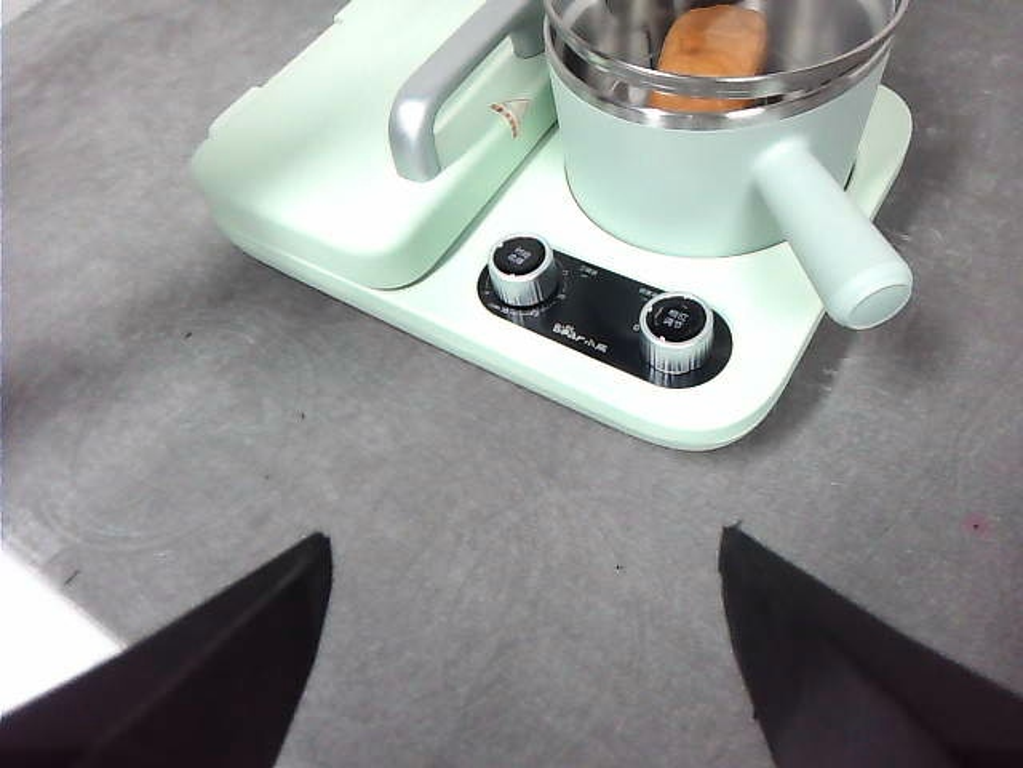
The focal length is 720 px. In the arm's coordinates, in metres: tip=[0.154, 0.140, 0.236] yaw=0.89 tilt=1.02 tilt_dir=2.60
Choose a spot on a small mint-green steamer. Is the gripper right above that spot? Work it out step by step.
Small mint-green steamer: at (686, 178)
Going straight down, the gripper lands at: (635, 766)
Error right in the image: about 0.049 m
Error up in the image: about 0.214 m
Image right, in the arm's axes = (cos(yaw), sin(yaw)) = (cos(0.89), sin(0.89)) = (0.629, 0.777)
Image up, in the arm's axes = (-sin(yaw), cos(yaw)) = (-0.777, 0.629)
Move = error right * image right + error up * image up = 0.049 * (0.629, 0.777) + 0.214 * (-0.777, 0.629) = (-0.135, 0.173) m
New position = tip + move = (0.154, 0.140) + (-0.135, 0.173) = (0.019, 0.313) m
Distance to move = sqrt((-0.135)^2 + 0.173^2) = 0.219 m
Lined up (within 0.02 m)? 0.219 >= 0.02, so no
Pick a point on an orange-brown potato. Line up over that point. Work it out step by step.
Orange-brown potato: at (710, 36)
Going straight down, the gripper lands at: (635, 766)
Error right in the image: about 0.067 m
Error up in the image: about 0.268 m
Image right, in the arm's axes = (cos(yaw), sin(yaw)) = (cos(0.89), sin(0.89)) = (0.629, 0.777)
Image up, in the arm's axes = (-sin(yaw), cos(yaw)) = (-0.777, 0.629)
Move = error right * image right + error up * image up = 0.067 * (0.629, 0.777) + 0.268 * (-0.777, 0.629) = (-0.166, 0.221) m
New position = tip + move = (0.154, 0.140) + (-0.166, 0.221) = (-0.012, 0.361) m
Distance to move = sqrt((-0.166)^2 + 0.221^2) = 0.276 m
Lined up to begin with (within 0.02 m)? 0.276 >= 0.02, so no
